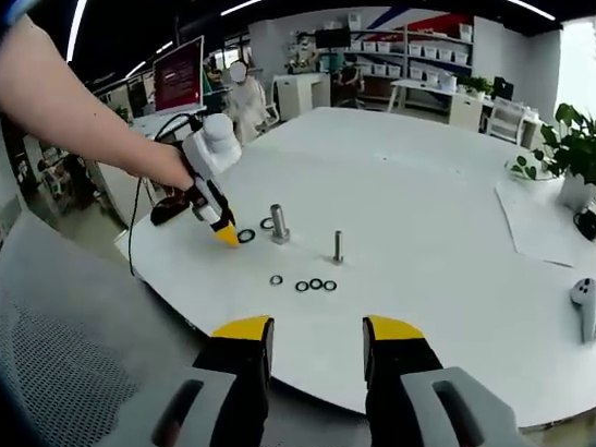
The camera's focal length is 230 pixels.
- distance from camera to the surface at x=447, y=322 (inches): 9.4
- dist the surface at x=478, y=141 to the surface at x=447, y=322 (inches): 34.5
- range to the surface at x=305, y=230 (inches): 16.2
- estimated 3D distance, the surface at x=305, y=230 to the surface at x=324, y=157 (inches): 12.2
- direct distance the surface at x=491, y=298–the surface at x=349, y=169 (inches): 17.6
